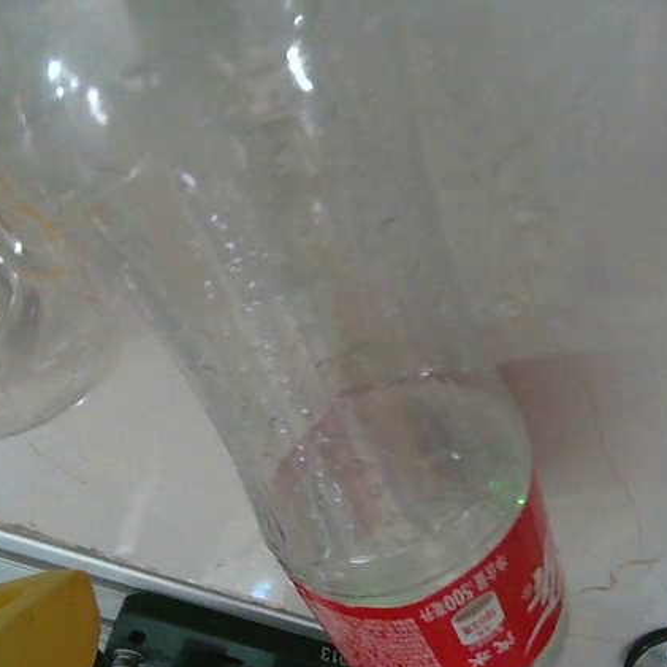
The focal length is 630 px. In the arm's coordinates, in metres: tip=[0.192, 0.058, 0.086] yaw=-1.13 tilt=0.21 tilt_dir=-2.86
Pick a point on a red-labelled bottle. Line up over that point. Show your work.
Red-labelled bottle: at (414, 523)
Going straight down, the gripper lands at: (393, 464)
Error right in the picture ≈ 0.004 m
Error up in the picture ≈ -0.008 m
Picture right, in the arm's axes = (cos(yaw), sin(yaw)) = (cos(-1.13), sin(-1.13)) = (0.427, -0.904)
Picture up, in the arm's axes = (-sin(yaw), cos(yaw)) = (0.904, 0.427)
Move = error right · picture right + error up · picture up = 0.004 · (0.427, -0.904) + (-0.008) · (0.904, 0.427) = (-0.006, -0.007) m
Target = tip + move = (0.192, 0.058) + (-0.006, -0.007) = (0.186, 0.051) m
Length of the move = √((-0.006)² + (-0.007)²) = 0.009 m
Lined up before the move (within 0.02 m)? 0.009 < 0.02, so yes
